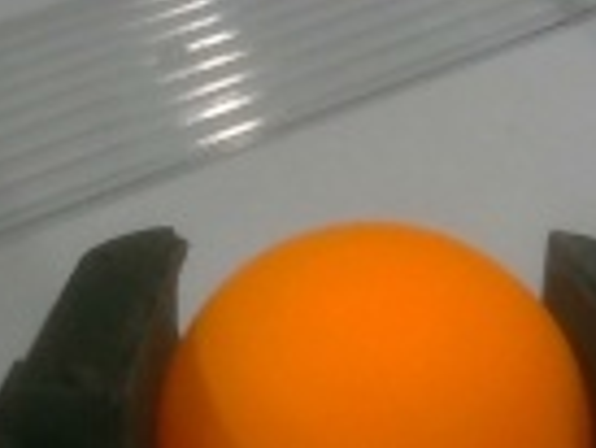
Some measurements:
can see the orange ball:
Yep
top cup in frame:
Nope
